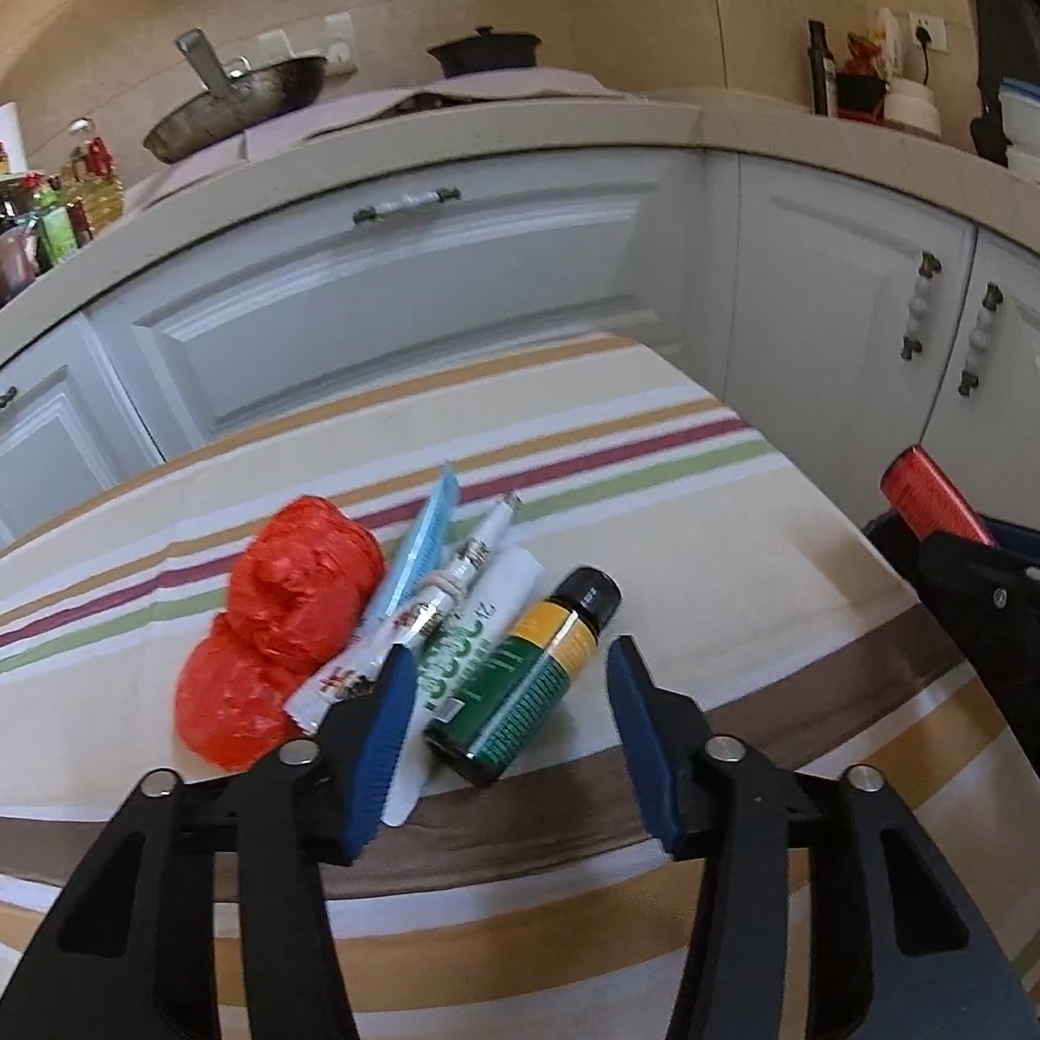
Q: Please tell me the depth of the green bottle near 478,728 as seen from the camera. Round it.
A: 0.11 m
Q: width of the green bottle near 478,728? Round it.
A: 0.02 m
